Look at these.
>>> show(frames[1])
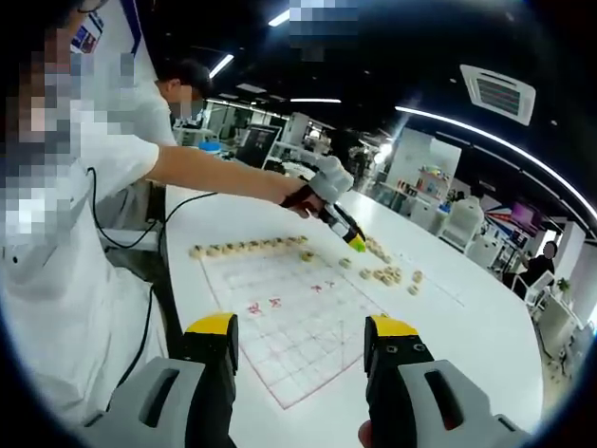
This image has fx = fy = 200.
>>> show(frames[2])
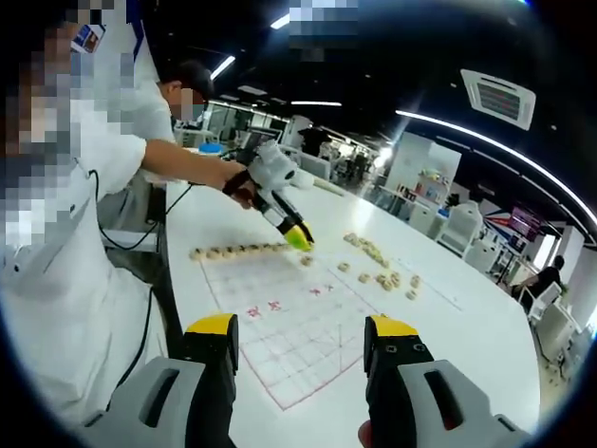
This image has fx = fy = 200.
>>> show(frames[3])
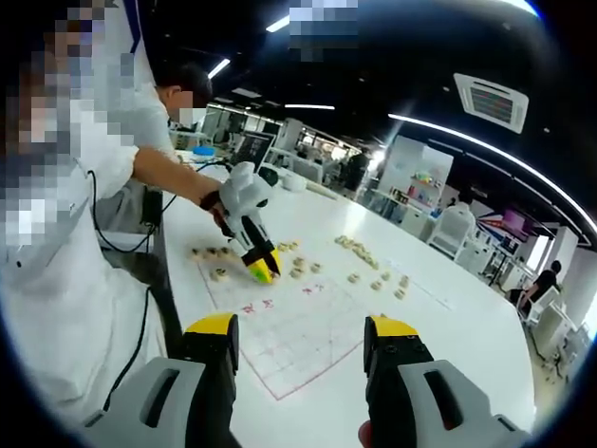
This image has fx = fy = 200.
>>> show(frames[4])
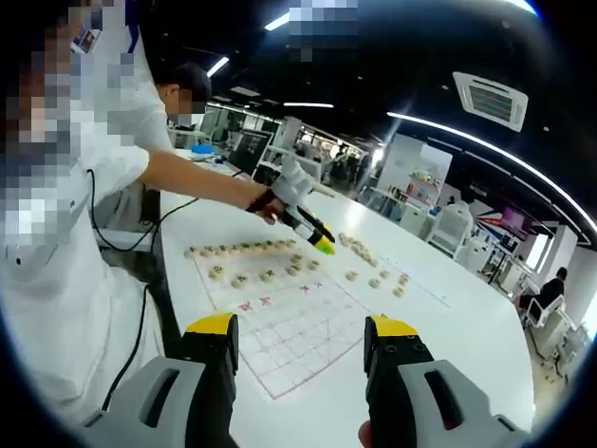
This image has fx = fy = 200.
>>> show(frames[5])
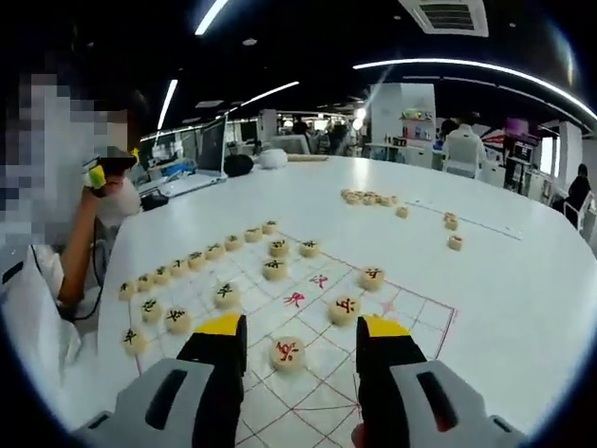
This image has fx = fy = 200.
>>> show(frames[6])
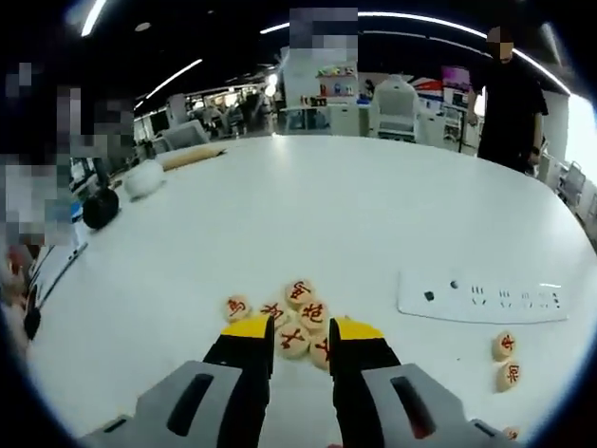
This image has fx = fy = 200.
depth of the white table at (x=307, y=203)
12.0 inches.

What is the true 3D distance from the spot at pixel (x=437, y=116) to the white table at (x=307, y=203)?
106.7 inches.

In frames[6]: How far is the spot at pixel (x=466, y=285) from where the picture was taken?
5.7 inches.

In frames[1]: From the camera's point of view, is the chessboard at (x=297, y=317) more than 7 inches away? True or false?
True.

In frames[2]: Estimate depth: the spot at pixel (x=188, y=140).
167.4 inches.

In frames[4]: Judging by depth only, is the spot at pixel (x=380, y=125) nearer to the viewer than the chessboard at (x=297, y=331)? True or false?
False.

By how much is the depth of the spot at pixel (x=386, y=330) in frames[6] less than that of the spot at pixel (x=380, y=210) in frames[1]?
37.1 inches.

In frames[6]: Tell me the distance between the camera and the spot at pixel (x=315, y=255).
8.4 inches.

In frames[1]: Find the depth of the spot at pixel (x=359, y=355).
8.8 inches.

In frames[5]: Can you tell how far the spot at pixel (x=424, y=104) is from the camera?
114.0 inches.

